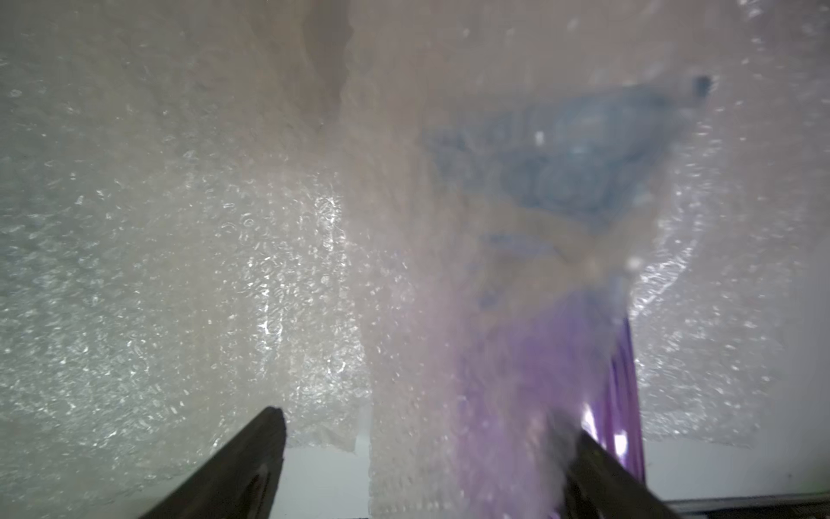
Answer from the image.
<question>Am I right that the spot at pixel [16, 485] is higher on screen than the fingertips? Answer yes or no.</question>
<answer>No.</answer>
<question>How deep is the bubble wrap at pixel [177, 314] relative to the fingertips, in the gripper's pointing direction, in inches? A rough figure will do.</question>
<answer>4 in.</answer>
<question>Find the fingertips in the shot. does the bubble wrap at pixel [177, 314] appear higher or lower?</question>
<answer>Higher.</answer>
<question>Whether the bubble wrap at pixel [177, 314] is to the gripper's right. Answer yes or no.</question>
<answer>No.</answer>
